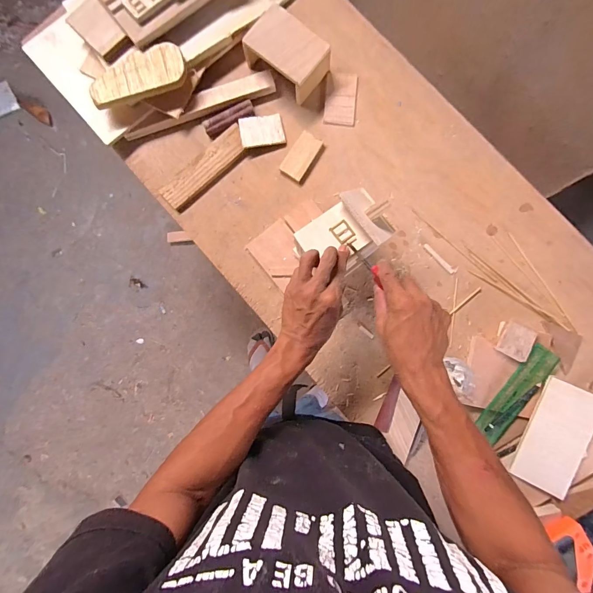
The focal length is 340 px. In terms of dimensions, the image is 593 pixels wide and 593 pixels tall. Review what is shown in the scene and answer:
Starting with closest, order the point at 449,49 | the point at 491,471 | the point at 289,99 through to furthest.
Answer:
the point at 491,471, the point at 289,99, the point at 449,49

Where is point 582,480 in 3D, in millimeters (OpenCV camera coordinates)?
(472, 303, 566)

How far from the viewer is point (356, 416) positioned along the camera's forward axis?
2.002ft

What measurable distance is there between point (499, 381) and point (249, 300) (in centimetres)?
45.8

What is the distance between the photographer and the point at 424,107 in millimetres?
636

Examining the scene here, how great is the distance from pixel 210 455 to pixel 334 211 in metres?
0.346

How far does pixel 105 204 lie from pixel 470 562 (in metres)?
1.634

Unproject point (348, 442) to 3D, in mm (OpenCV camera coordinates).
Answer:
(67, 189, 445)

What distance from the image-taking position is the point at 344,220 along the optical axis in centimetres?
48.0

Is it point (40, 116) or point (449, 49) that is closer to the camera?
point (449, 49)

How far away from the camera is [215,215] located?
0.645 metres

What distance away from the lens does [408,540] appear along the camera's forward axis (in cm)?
28.2

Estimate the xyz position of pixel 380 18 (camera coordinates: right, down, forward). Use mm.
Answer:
(260, -859, 1062)

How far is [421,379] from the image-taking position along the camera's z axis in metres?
0.389

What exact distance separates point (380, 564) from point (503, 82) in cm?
99.7

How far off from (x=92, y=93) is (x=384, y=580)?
2.568 feet

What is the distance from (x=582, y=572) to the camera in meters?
0.544

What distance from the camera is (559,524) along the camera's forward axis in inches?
22.06

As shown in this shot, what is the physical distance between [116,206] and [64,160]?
32.7cm

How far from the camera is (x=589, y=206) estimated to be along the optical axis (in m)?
0.910

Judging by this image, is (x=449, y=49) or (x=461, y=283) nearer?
(x=461, y=283)

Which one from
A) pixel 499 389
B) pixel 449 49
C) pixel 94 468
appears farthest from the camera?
pixel 94 468

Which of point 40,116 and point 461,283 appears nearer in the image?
point 461,283
